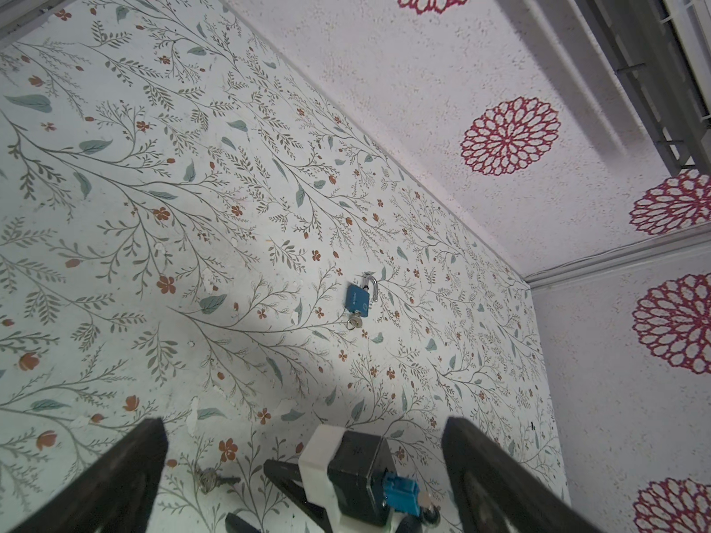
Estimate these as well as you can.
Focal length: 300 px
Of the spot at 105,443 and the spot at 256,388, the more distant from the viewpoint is the spot at 256,388.
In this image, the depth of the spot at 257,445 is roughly 29.4 centimetres.
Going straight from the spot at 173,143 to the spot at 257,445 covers 33.6 centimetres.
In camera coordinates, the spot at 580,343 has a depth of 86.5 centimetres.
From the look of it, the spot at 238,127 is 40.7 centimetres from the camera.
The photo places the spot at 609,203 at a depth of 78.2 centimetres.
